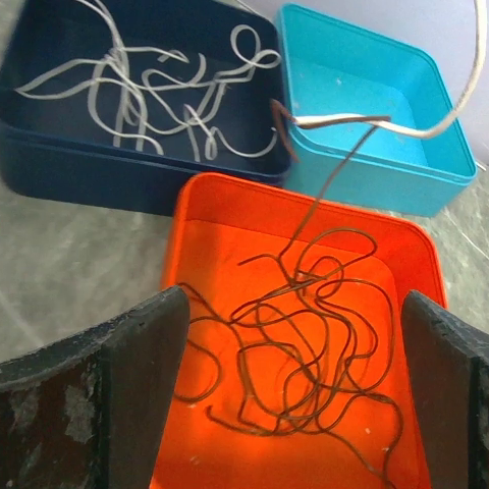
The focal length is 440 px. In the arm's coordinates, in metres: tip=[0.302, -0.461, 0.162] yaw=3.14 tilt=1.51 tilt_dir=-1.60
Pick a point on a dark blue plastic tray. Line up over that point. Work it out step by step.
Dark blue plastic tray: pixel (62, 163)
Going straight down, the gripper lands at: (207, 406)
Offset right in the image ~ -0.111 m
Offset up in the image ~ 0.115 m
Image right, in the arm's axes = (cos(yaw), sin(yaw)) = (cos(3.14), sin(3.14)) = (-1.000, 0.002)
Image up, in the arm's axes = (-sin(yaw), cos(yaw)) = (-0.002, -1.000)
Move = offset right * image right + offset up * image up = -0.111 * (-1.000, 0.002) + 0.115 * (-0.002, -1.000) = (0.111, -0.115) m
New position = tip + move = (0.302, -0.461) + (0.111, -0.115) = (0.413, -0.576) m
Distance to move = sqrt(0.111**2 + (-0.115)**2) = 0.160 m
Already lined up (within 0.02 m)? 0.160 >= 0.02, so no
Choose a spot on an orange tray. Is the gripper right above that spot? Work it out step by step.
Orange tray: pixel (238, 216)
Going straight down, the gripper lands at: (207, 406)
Offset right in the image ~ 0.000 m
Offset up in the image ~ 0.126 m
Image right, in the arm's axes = (cos(yaw), sin(yaw)) = (cos(3.14), sin(3.14)) = (-1.000, 0.002)
Image up, in the arm's axes = (-sin(yaw), cos(yaw)) = (-0.002, -1.000)
Move = offset right * image right + offset up * image up = 0.000 * (-1.000, 0.002) + 0.126 * (-0.002, -1.000) = (0.000, -0.126) m
New position = tip + move = (0.302, -0.461) + (0.000, -0.126) = (0.302, -0.587) m
Distance to move = sqrt(0.000**2 + (-0.126)**2) = 0.126 m
Lined up (within 0.02 m)? 0.126 >= 0.02, so no
